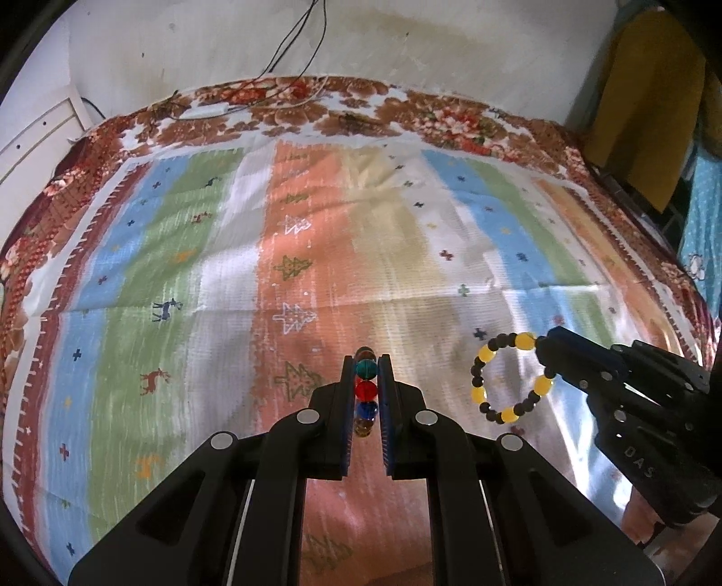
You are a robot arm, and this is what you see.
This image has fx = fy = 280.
> Judging from the image, how far is the point at (237,354) from the point at (516,220) in inches? Digits only.
19.3
> The point at (178,196) is how far from the camera in inches? Digits only.
13.9
> The point at (237,354) is how far from the camera in inches? Digits only.
9.0
> Quick one: the point at (187,344) nearer the lens than the point at (307,147)?
yes
